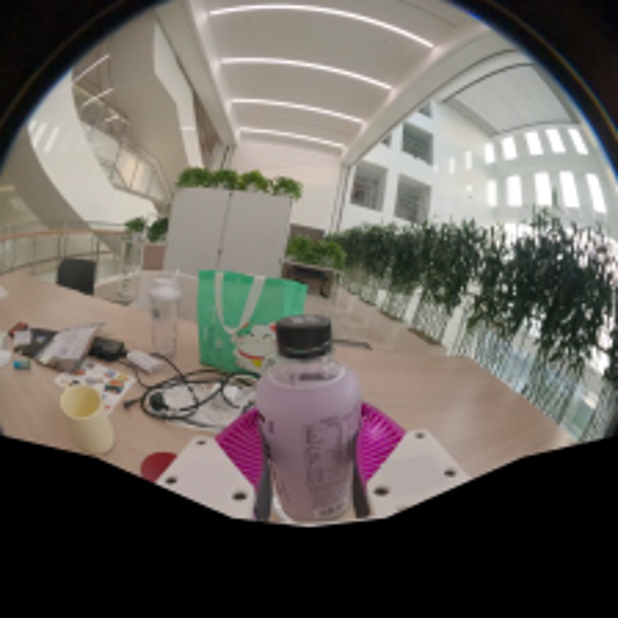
Say which is nearer to the lens: the round table at x=456, y=395 or the spot at x=117, y=365.

Of the two, the round table at x=456, y=395 and the spot at x=117, y=365, the one nearest the camera is the spot at x=117, y=365.

From the camera's point of view, is the green bag at x=244, y=310 or the red-rimmed disc at x=161, y=464 farther away?

Depth comparison of the red-rimmed disc at x=161, y=464 and the green bag at x=244, y=310: the farther is the green bag.

From the camera, how far is the spot at x=384, y=249? Give it in meters.

The camera is separated from the spot at x=384, y=249 by 3.931 m.

Is it the spot at x=155, y=415 or the spot at x=393, y=197 that's farther from the camera?

Between the spot at x=155, y=415 and the spot at x=393, y=197, the greater distance from the camera belongs to the spot at x=393, y=197.

Give the depth of the spot at x=440, y=329 relative to the camera. Give it in meters.

From the viewpoint of this photo, the spot at x=440, y=329 is 2.688 m away.

i need the depth for the spot at x=326, y=401
Give it in meters.

The spot at x=326, y=401 lies at roughly 0.096 m from the camera.

What's the camera depth reading for the spot at x=429, y=288? Give it in meters.

The picture puts the spot at x=429, y=288 at a depth of 2.875 m.

Estimate how far the green bag at x=244, y=310 lies from the round table at x=456, y=395 in the physical scene. Give it in meters.

The green bag at x=244, y=310 lies at a distance from the round table at x=456, y=395 of about 0.733 m.

